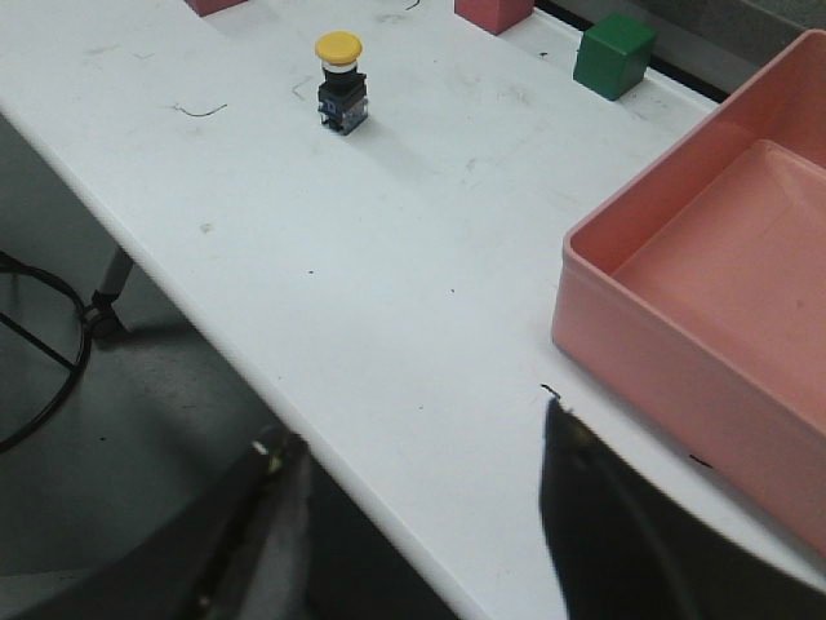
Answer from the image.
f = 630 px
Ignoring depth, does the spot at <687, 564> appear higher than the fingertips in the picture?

no

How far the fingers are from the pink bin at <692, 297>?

396 millimeters

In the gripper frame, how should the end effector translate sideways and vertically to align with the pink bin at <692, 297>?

197 millimeters to the right; 91 millimeters down

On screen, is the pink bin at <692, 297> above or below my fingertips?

above

